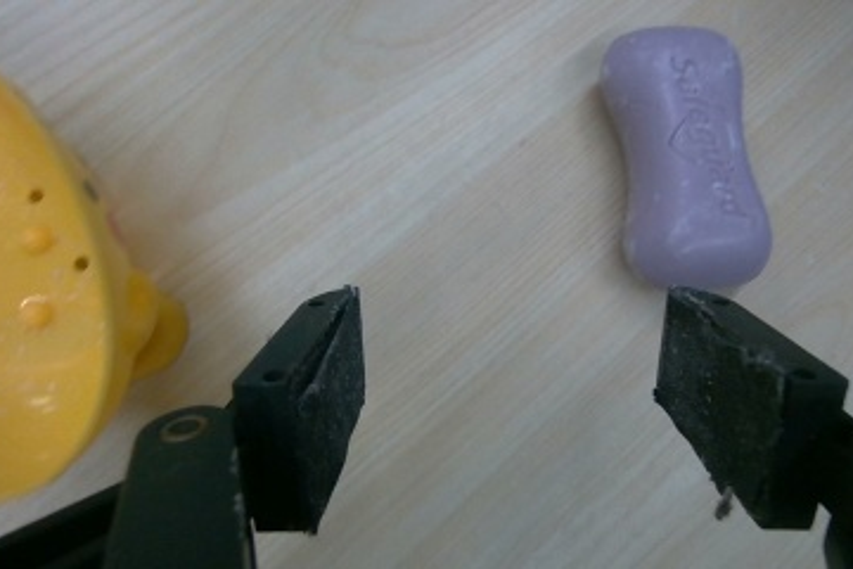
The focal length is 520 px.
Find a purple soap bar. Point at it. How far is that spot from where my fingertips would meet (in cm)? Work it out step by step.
Where the fingertips would meet: at (515, 318), depth ~ 11.4 cm
Purple soap bar: at (695, 219), depth ~ 16.3 cm
Forward = object depth - fingertip depth = 16.3 - 11.4 = 4.9 cm
Right of the fingertips ~ 6.1 cm
Down from the fingertips ~ -2.8 cm
Straight-line distance = sqrt(forward**2 + right**2 + down**2) = sqrt(4.9**2 + 6.1**2 + (-2.8)**2) = 8.3 cm
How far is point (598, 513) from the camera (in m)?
0.172
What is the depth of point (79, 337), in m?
0.134
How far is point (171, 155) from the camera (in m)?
0.172
